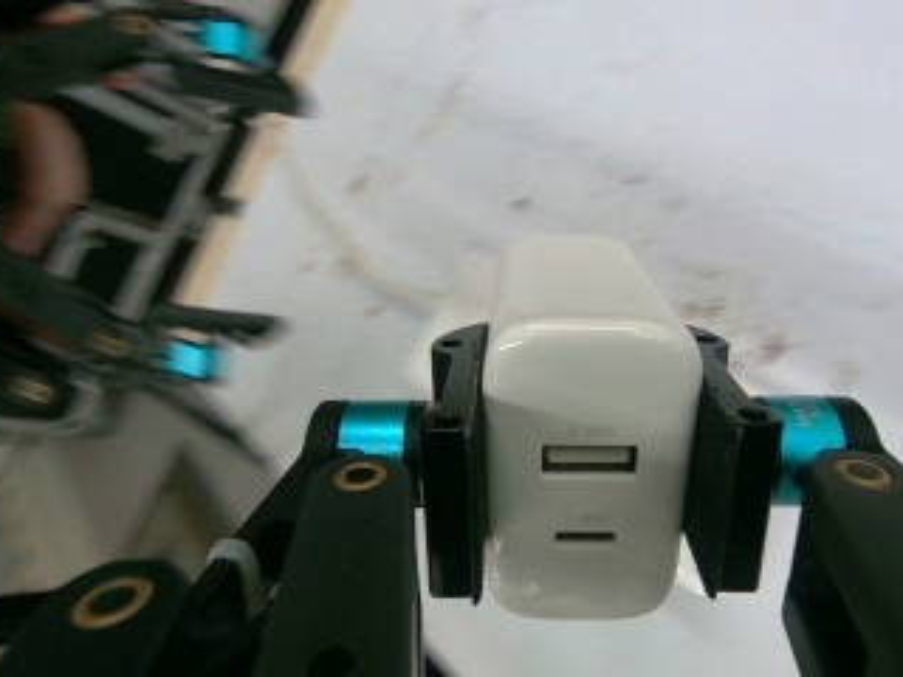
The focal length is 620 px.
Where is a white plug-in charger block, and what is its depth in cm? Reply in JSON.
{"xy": [591, 373], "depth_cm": 8.3}
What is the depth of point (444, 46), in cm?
46.1
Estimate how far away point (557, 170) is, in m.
0.38
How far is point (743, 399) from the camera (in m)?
0.08
